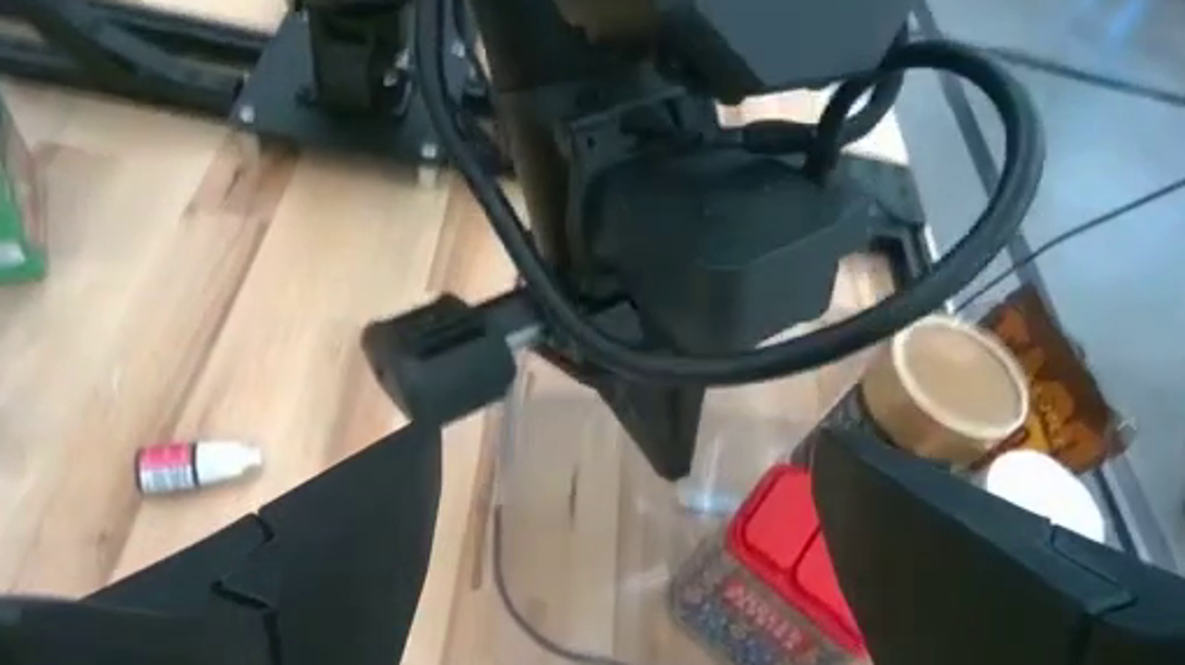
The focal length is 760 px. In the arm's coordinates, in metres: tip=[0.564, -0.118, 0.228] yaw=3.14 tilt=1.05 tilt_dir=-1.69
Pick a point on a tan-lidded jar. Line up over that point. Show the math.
Tan-lidded jar: at (953, 387)
Going straight down, the gripper lands: below the image
Error right in the image ≈ 0.167 m
Error up in the image ≈ 0.112 m
Image right, in the arm's axes = (cos(yaw), sin(yaw)) = (cos(3.14), sin(3.14)) = (-1.000, 0.002)
Image up, in the arm's axes = (-sin(yaw), cos(yaw)) = (-0.002, -1.000)
Move = error right × image right + error up × image up = 0.167 × (-1.000, 0.002) + 0.112 × (-0.002, -1.000) = (-0.167, -0.112) m
Target = tip + move = (0.564, -0.118) + (-0.167, -0.112) = (0.397, -0.230) m
Length of the move = √((-0.167)² + (-0.112)²) = 0.201 m
Already lined up (within 0.02 m)? 0.201 ≥ 0.02, so no
